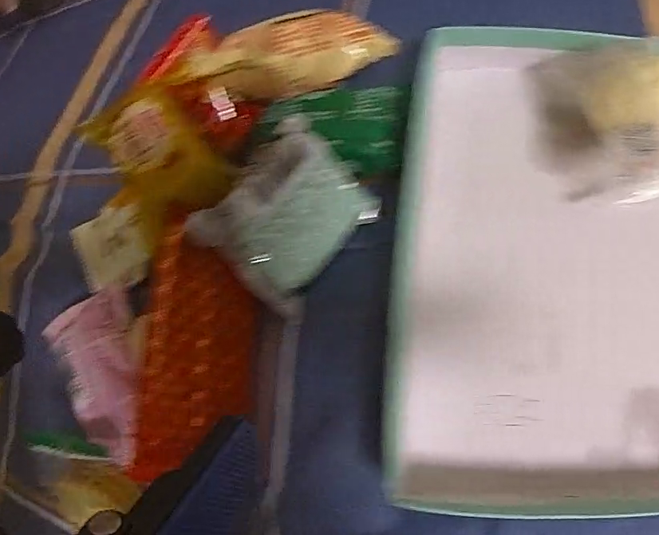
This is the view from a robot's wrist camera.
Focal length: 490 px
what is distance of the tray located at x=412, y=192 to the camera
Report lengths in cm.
20.4 centimeters
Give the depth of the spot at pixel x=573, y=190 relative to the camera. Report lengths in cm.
21.0 centimeters
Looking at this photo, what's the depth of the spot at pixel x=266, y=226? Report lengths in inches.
8.0 inches
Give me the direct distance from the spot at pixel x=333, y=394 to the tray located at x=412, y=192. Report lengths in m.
0.093 meters
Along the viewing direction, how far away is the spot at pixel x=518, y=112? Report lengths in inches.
9.2 inches
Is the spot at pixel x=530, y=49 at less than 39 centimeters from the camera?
yes
